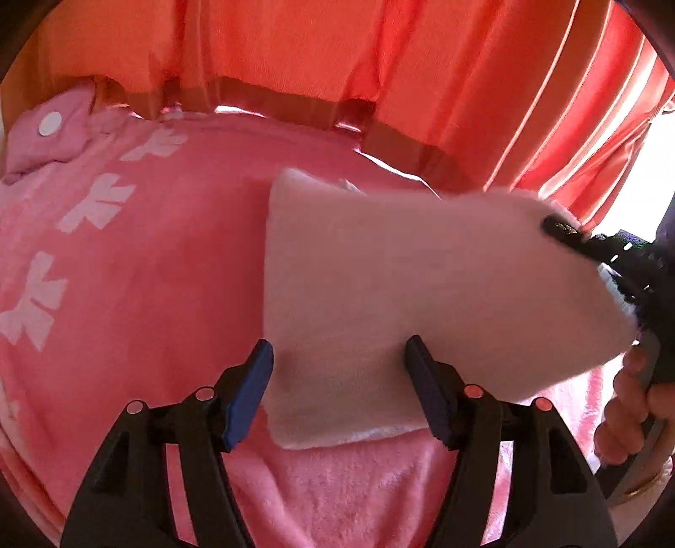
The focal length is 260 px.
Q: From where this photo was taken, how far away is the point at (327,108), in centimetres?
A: 36.0 centimetres.
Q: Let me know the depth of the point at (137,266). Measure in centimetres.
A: 17.7 centimetres.
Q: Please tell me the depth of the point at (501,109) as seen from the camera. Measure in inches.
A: 10.3 inches.
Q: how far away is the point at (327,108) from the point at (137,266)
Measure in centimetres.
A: 35.8 centimetres.
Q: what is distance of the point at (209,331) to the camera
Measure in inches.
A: 6.8 inches.
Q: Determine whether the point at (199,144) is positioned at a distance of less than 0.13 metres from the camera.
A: No.
